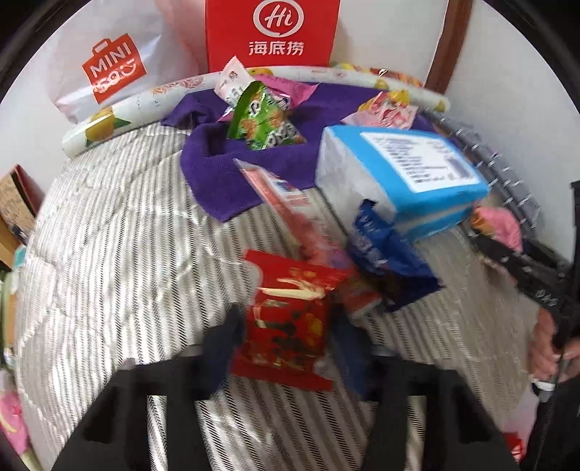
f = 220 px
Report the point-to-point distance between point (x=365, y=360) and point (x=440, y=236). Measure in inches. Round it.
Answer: 6 inches
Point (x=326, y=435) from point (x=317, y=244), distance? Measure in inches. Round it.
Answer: 4 inches
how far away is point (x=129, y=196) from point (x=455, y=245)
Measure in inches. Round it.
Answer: 13 inches
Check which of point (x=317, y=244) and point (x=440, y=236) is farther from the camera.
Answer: Point (x=440, y=236)
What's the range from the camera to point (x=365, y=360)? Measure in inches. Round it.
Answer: 3 inches
